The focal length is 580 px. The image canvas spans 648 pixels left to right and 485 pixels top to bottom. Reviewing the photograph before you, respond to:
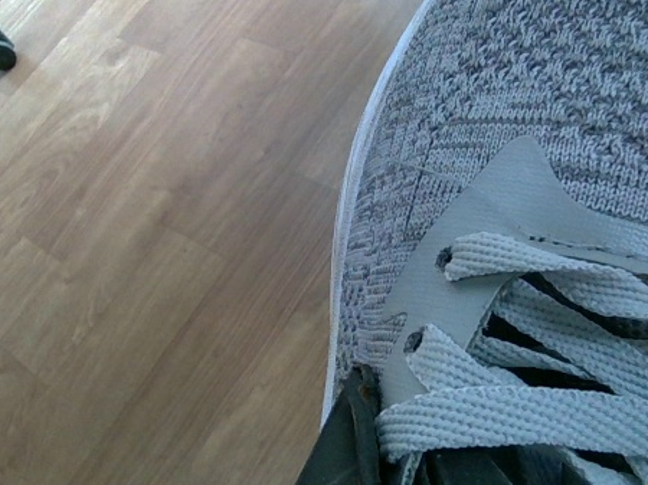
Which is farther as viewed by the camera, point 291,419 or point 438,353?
point 291,419

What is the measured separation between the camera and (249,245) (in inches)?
26.48

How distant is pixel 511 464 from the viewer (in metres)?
0.077

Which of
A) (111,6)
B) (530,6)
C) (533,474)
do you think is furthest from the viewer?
(111,6)

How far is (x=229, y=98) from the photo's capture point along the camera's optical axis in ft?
2.602

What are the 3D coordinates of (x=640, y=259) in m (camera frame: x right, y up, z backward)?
(0.046, -0.003, -0.082)

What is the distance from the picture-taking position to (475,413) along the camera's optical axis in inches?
2.69

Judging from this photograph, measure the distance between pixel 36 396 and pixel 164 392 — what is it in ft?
0.574

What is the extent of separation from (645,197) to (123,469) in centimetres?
62.1

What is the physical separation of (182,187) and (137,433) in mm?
308

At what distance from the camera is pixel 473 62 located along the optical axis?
0.353 ft

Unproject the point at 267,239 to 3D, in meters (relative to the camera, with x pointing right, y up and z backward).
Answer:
(-0.066, 0.003, -0.670)

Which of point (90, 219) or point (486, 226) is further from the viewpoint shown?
point (90, 219)

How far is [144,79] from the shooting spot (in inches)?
34.14

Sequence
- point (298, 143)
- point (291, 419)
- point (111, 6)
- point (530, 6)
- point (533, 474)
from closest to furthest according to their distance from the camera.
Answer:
point (533, 474), point (530, 6), point (291, 419), point (298, 143), point (111, 6)

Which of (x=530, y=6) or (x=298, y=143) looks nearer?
(x=530, y=6)

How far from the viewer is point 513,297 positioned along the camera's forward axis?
81 mm

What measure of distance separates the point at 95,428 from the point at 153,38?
0.595 m

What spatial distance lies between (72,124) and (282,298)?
18.84 inches

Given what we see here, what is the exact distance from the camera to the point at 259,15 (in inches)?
33.75

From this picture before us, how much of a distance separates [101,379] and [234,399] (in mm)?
172

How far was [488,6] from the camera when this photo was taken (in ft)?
0.357

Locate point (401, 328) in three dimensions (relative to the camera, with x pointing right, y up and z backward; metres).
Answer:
(0.012, -0.013, -0.088)
